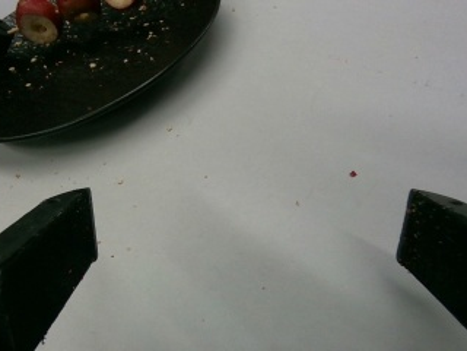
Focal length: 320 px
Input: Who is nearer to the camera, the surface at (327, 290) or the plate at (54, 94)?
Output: The surface at (327, 290) is closer to the camera.
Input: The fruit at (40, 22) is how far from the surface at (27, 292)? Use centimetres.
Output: That's roughly 22.6 cm.
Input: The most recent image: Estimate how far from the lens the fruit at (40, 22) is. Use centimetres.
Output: Roughly 21.6 cm from the viewpoint.
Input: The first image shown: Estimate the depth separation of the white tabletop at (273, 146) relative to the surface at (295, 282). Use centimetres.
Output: Just about 3.8 cm.
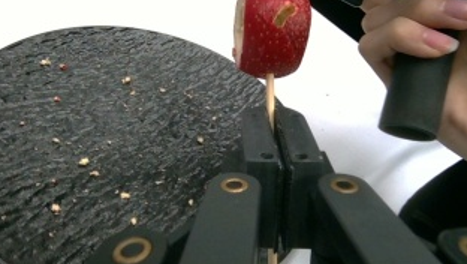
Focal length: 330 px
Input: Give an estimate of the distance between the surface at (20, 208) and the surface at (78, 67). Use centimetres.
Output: Somewhere around 10.7 cm.
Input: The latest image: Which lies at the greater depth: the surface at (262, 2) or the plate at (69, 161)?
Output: The plate at (69, 161).
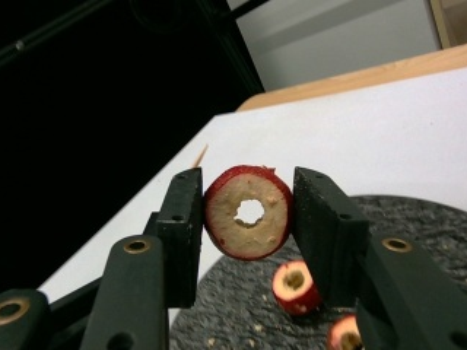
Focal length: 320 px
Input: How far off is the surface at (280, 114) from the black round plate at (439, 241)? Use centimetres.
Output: Around 32.0 cm, point to point.
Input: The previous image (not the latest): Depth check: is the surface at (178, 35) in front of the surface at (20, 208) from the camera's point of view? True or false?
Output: False.
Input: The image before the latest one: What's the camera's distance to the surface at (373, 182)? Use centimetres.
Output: It's roughly 27.1 cm from the lens.
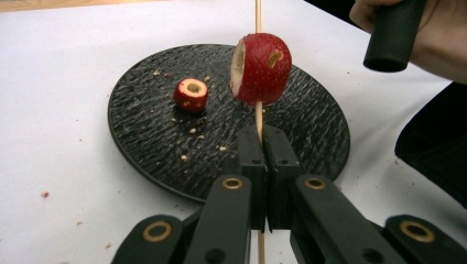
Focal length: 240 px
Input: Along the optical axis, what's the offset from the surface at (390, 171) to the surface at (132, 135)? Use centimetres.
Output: I'd say -4.5 cm.
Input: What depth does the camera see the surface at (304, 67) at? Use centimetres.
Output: 32.8 cm.
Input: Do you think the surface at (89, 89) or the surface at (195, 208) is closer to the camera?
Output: Closer: the surface at (195, 208)
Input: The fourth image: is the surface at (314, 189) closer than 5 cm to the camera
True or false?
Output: False.
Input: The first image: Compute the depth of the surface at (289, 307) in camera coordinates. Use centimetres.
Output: Depth: 10.9 cm.
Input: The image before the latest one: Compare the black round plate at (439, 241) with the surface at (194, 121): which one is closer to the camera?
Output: Closer: the black round plate at (439, 241)
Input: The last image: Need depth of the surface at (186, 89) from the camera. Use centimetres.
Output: It's roughly 20.4 cm from the lens.
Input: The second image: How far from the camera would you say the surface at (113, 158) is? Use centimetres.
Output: Somewhere near 18.5 cm.
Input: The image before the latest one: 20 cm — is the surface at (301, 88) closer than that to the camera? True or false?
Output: False.
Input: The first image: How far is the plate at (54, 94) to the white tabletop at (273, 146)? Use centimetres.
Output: They're about 14.7 cm apart.
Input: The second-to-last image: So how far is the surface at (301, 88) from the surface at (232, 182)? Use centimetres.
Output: Estimated: 49.7 cm.
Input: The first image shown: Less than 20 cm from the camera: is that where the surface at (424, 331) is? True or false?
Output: True.
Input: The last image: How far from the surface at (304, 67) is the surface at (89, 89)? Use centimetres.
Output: Looks like 26.0 cm.
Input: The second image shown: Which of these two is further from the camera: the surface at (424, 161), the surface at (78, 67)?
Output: My answer is the surface at (424, 161).
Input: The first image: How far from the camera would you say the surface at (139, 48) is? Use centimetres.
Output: The surface at (139, 48) sits about 20.9 cm away.
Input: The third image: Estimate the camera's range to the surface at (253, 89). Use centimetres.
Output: That's 166.0 cm.
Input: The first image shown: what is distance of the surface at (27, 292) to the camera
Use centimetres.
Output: The depth is 5.9 cm.
